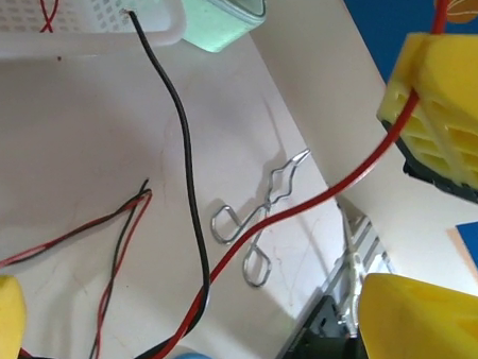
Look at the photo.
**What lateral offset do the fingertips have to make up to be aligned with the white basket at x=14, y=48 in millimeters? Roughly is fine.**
My estimate is 114 millimetres to the left.

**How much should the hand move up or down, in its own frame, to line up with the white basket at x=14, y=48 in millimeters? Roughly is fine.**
That's 9 millimetres up, gripper frame.

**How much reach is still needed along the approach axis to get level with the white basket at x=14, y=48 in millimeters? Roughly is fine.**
Roughly 200 millimetres.

